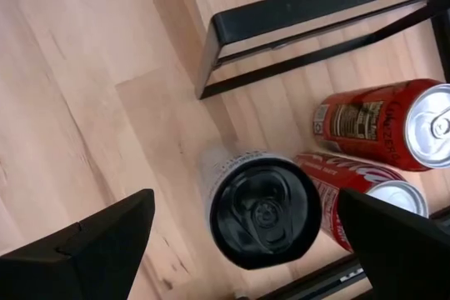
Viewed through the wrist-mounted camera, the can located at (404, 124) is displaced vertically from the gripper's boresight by 0.5 in up.
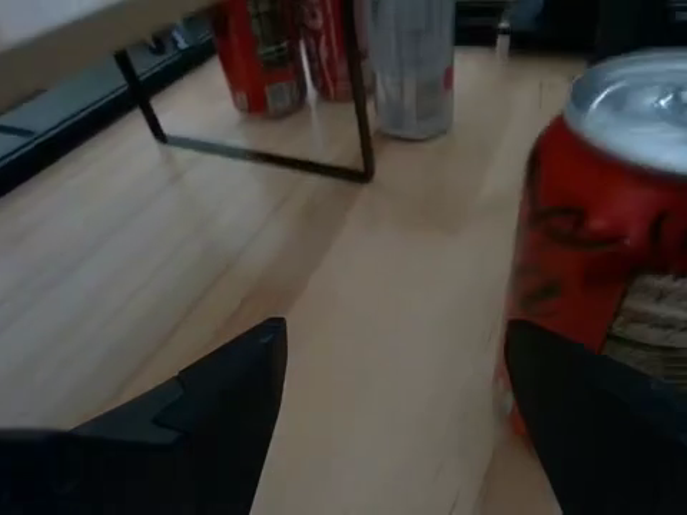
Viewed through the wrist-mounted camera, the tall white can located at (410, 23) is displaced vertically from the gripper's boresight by 3.8 in up.
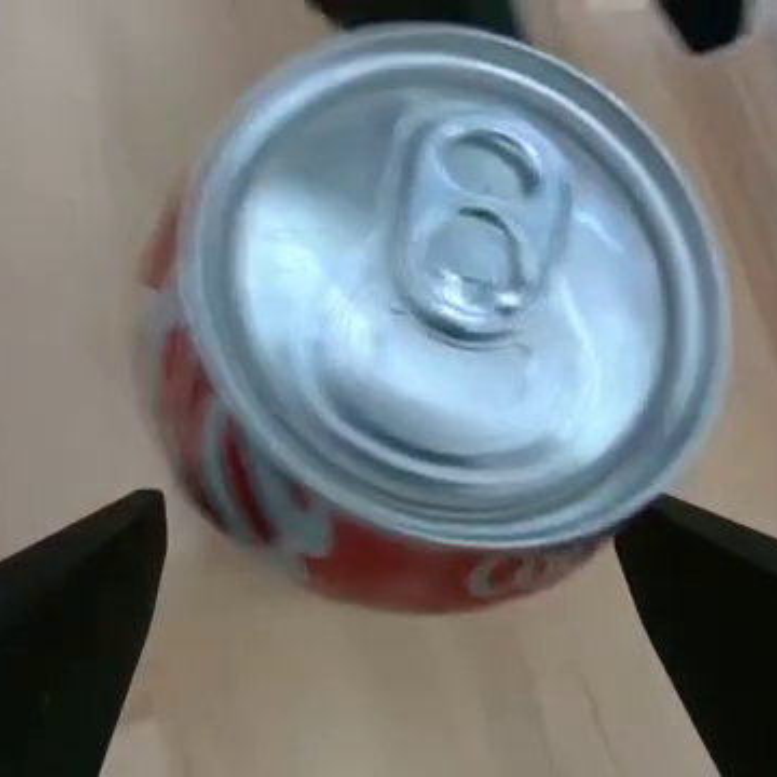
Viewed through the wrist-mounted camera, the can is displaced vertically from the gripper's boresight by 1.2 in up.
